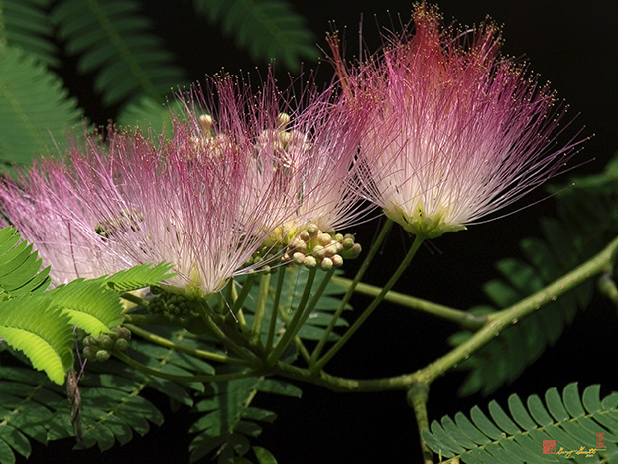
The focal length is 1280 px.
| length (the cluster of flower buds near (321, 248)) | 13 mm |
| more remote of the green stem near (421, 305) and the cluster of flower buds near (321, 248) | the green stem |
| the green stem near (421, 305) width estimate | 2 mm |
